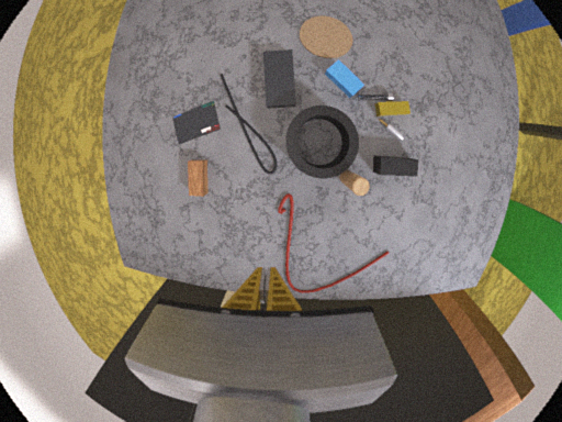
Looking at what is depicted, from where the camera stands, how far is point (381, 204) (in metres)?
0.340

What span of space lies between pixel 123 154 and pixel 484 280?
2.691 meters

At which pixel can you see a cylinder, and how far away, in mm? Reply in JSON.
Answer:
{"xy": [355, 182], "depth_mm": 255}

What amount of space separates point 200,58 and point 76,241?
2.339 metres

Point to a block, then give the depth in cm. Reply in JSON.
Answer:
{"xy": [198, 177], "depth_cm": 32.0}

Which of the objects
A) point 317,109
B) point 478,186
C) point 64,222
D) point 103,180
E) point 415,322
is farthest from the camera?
point 64,222

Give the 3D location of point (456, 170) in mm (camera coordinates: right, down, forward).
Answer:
(360, -82, 305)

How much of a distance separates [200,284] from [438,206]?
0.547 meters

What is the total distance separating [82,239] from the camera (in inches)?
51.95

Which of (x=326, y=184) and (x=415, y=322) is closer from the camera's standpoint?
(x=326, y=184)

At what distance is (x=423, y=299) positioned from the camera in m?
0.629

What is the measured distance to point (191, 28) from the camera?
24.6 cm

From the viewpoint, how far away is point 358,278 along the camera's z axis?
394 millimetres

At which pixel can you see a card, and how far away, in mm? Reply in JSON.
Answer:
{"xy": [197, 122], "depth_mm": 310}

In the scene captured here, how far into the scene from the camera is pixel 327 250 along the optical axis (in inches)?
14.77

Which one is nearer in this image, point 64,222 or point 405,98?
point 405,98

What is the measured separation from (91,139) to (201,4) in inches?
59.59

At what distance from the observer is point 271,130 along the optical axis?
1.020ft

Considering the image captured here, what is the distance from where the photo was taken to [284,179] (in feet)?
1.104

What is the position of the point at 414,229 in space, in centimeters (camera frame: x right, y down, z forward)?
(27.0, 3.7, 35.2)
